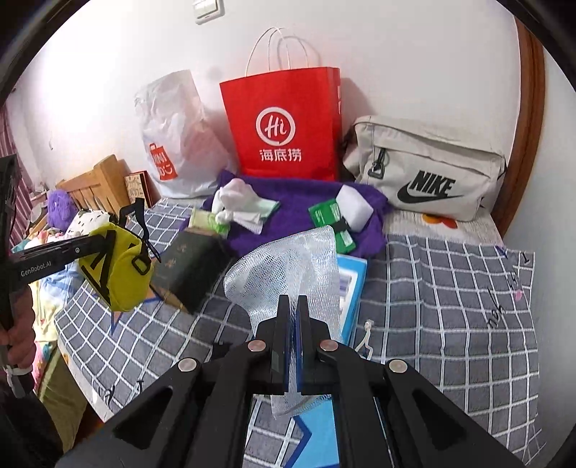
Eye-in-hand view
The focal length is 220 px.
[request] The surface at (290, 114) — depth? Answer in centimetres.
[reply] about 37.7 cm
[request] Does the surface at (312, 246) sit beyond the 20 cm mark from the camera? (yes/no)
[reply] no
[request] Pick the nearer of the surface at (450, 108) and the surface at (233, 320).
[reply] the surface at (233, 320)
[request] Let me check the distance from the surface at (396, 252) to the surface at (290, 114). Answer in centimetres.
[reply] about 32.0 cm
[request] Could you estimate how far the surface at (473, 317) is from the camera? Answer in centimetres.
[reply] about 22.9 cm
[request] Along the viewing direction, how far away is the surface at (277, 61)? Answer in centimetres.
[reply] about 39.0 cm
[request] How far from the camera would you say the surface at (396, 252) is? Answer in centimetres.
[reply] about 33.6 cm
